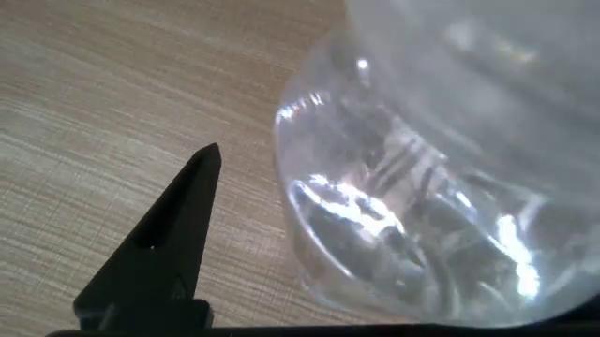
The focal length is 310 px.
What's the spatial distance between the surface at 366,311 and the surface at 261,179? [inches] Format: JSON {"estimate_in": 4.1}
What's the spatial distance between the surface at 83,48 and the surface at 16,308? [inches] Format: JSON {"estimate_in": 7.0}
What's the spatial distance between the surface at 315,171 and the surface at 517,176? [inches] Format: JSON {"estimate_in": 5.8}
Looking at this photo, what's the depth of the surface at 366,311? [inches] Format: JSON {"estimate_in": 7.2}
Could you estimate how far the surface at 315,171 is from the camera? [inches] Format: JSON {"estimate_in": 8.3}
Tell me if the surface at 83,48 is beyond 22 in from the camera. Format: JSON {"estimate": false}
